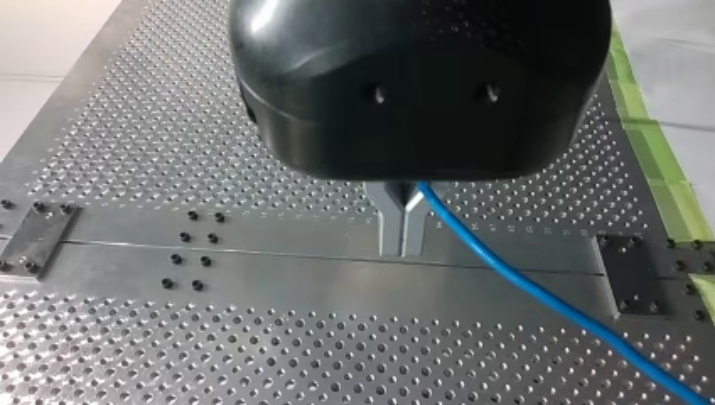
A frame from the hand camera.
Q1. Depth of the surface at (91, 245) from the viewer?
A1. Roughly 54.7 centimeters

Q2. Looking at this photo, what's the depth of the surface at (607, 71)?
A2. Roughly 77.5 centimeters

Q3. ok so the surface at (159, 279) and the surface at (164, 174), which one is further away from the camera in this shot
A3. The surface at (164, 174)

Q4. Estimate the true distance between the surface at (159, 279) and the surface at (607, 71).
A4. Roughly 68.9 centimeters

